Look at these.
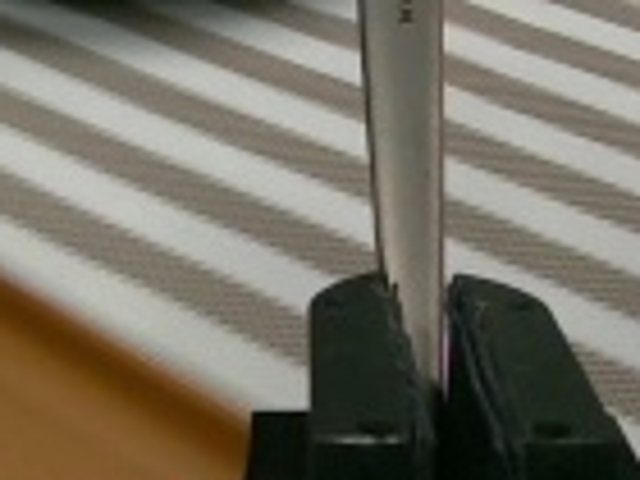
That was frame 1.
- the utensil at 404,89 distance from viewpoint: 5 inches
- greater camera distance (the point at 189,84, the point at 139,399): the point at 189,84
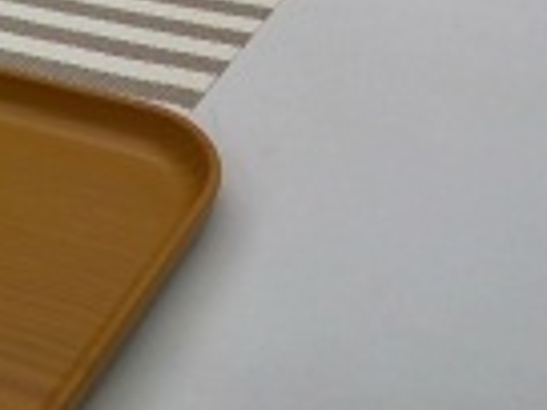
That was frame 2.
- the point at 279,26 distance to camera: 13 inches
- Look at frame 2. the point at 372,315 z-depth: 8 inches
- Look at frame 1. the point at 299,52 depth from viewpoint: 10 inches
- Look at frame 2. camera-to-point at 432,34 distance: 13 inches
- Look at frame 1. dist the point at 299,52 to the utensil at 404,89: 5 inches
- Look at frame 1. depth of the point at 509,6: 11 inches
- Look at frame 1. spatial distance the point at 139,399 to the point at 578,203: 4 inches
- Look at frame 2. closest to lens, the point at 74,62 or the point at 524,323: the point at 524,323
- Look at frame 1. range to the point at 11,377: 7 inches
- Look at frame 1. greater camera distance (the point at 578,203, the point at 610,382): the point at 578,203
